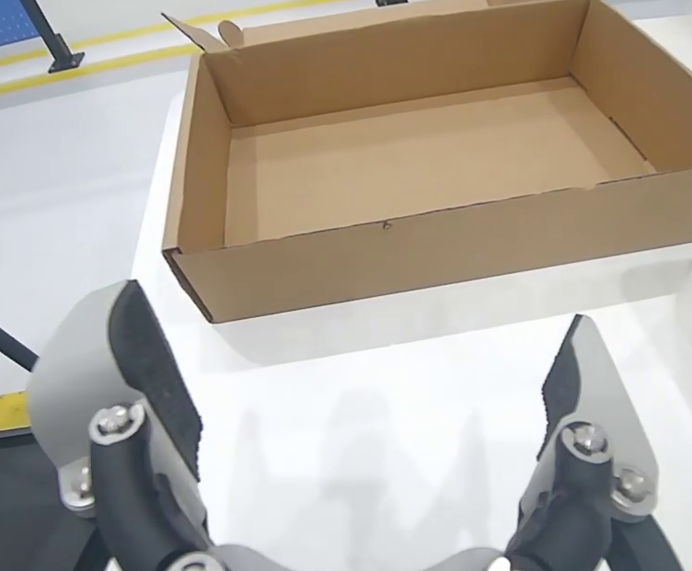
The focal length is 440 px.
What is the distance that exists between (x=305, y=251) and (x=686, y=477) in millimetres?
200

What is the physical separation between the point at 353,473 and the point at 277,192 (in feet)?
0.683

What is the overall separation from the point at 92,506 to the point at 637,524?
0.102 m

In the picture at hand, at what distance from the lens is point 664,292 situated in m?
0.250

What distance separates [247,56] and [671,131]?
304 mm

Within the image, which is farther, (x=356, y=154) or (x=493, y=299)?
(x=356, y=154)

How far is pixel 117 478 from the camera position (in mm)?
75

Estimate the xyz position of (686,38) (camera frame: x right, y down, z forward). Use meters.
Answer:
(0.338, -0.245, 0.430)

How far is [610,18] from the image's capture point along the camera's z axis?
1.091 ft

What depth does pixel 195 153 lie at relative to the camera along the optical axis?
26.8 cm

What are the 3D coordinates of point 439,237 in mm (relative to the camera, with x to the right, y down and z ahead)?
(47, -24, 226)

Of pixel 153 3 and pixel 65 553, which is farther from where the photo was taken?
pixel 153 3

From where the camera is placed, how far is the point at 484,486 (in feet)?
0.640

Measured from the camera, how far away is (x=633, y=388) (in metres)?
0.217

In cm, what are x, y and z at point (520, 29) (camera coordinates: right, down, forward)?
(14.1, -20.6, 35.9)

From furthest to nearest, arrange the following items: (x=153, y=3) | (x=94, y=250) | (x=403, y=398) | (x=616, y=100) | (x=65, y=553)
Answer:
1. (x=153, y=3)
2. (x=94, y=250)
3. (x=616, y=100)
4. (x=403, y=398)
5. (x=65, y=553)

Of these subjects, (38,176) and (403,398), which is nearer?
(403,398)

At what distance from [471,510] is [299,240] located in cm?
14.3

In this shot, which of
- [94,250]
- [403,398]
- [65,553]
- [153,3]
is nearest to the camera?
[65,553]

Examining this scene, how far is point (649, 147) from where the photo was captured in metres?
0.316

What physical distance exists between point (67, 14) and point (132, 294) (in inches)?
79.80

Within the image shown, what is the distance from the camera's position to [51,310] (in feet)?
3.500

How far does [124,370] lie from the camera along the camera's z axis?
9.1 centimetres
